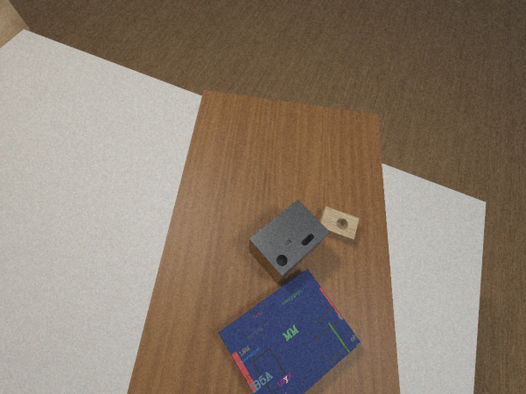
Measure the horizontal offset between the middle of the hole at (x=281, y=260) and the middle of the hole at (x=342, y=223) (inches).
5.4

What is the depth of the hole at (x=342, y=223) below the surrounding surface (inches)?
0.8

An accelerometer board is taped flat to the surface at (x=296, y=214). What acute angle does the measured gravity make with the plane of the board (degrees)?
90

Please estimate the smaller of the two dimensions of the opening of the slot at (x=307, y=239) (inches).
0.4

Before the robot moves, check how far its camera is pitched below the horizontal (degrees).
64

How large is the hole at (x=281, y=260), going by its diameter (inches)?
0.7

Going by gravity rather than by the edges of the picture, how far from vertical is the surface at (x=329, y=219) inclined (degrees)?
90

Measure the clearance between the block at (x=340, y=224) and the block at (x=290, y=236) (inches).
0.6

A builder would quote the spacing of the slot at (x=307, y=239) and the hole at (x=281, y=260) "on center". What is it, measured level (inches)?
2.0

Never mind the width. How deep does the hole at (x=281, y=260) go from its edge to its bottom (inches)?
1.1

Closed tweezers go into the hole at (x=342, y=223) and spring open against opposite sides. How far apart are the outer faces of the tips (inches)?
0.8

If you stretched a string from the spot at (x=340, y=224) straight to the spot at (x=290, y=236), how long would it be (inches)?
5.2

